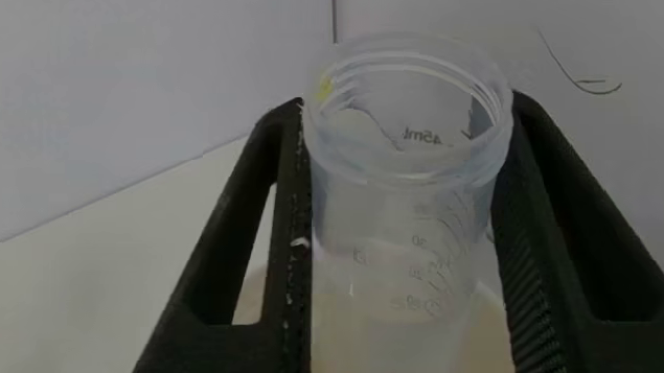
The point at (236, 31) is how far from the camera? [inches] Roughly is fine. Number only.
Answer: 11
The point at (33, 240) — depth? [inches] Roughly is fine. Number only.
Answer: 11
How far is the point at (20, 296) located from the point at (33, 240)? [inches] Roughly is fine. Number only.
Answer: 1
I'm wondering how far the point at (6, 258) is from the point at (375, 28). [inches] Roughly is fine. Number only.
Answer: 7
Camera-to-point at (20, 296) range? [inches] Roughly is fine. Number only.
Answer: 11
